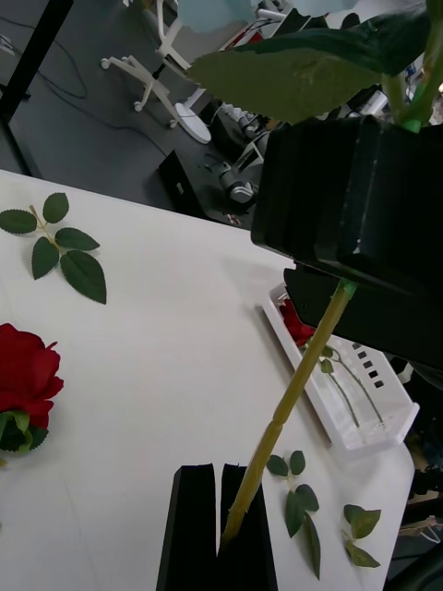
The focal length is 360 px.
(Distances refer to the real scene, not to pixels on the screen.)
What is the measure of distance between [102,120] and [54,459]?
8.305 ft

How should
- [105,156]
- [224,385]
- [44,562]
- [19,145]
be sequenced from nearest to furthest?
[44,562] < [224,385] < [19,145] < [105,156]

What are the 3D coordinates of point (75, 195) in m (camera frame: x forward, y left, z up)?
(0.526, 0.210, 0.147)

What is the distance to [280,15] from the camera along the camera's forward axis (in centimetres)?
307.4

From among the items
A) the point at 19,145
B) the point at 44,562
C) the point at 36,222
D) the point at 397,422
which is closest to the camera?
the point at 44,562

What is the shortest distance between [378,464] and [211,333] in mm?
508

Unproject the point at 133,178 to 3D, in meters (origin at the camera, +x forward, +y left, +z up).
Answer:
(2.267, 0.540, 0.735)

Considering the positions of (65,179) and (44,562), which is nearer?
(44,562)

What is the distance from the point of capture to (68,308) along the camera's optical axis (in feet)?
1.350

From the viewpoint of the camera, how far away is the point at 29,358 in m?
0.278

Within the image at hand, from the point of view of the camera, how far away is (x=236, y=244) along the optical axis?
2.824 ft

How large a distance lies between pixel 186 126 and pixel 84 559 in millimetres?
3631

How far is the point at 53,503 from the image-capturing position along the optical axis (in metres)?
0.296

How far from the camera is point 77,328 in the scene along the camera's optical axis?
16.03 inches

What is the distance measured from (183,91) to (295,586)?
168.45 inches

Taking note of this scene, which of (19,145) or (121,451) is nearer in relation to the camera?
(121,451)

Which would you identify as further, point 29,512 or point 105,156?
point 105,156

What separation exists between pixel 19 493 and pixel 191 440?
0.200 meters

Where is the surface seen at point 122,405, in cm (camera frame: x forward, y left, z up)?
(39.5, 10.6, -12.1)

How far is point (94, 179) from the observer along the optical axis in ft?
6.452

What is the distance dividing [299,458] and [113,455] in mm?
331

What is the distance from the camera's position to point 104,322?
1.442 feet

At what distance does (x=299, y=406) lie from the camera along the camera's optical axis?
664 millimetres
